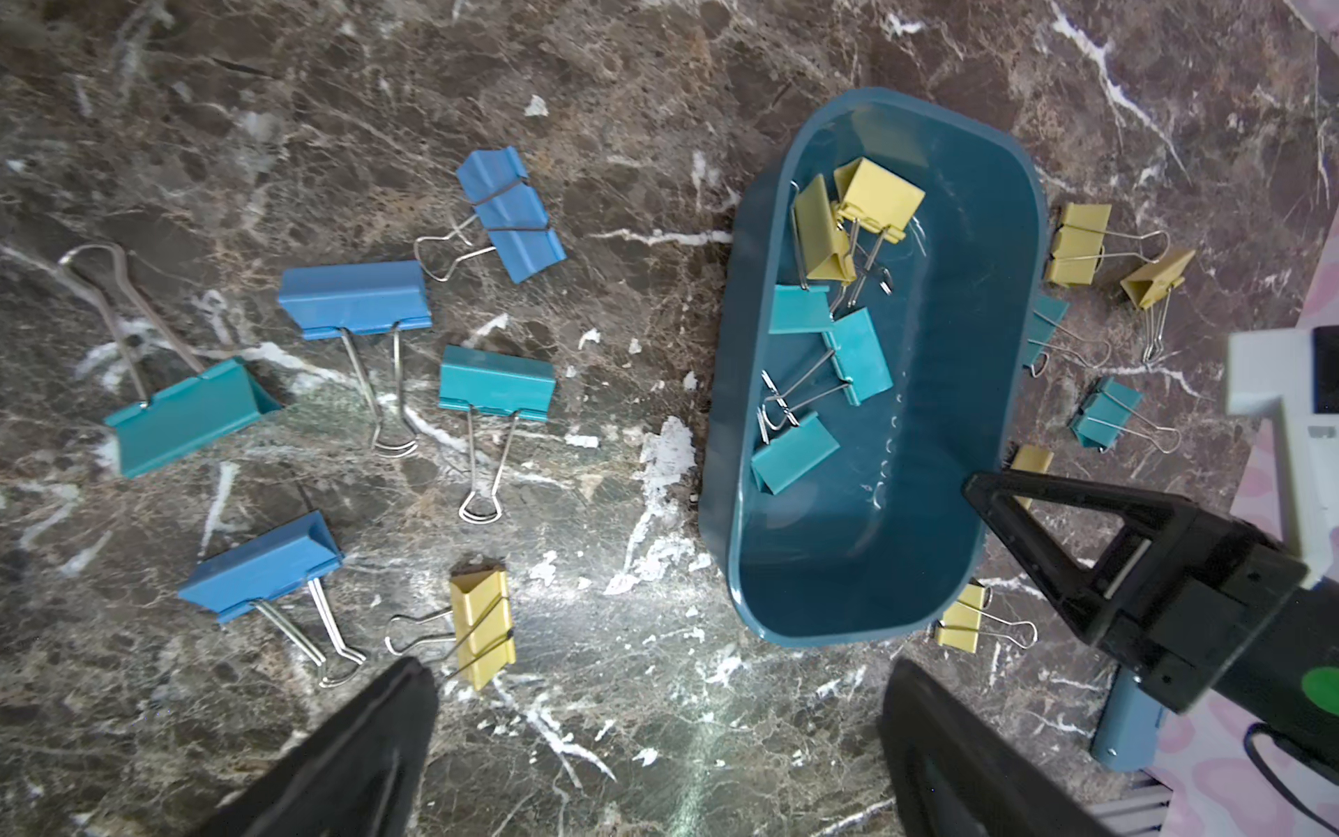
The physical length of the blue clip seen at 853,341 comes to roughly 2 in.
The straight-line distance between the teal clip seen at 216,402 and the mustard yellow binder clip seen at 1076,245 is 20 in.
